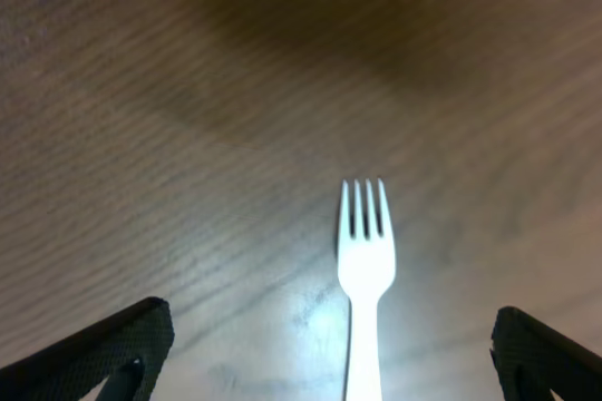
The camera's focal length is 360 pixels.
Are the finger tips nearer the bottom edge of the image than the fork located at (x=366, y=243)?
Yes
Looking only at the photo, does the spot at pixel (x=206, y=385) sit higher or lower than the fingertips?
Lower
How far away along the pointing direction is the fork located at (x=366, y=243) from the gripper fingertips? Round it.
7cm
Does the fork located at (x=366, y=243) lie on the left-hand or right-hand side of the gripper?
Right
